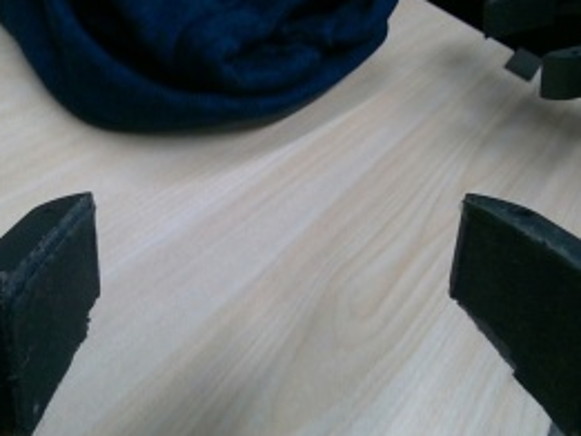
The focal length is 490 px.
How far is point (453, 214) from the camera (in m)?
0.222
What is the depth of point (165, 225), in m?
0.177
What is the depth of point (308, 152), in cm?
22.6
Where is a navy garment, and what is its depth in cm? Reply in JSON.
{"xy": [185, 14], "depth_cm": 20.2}
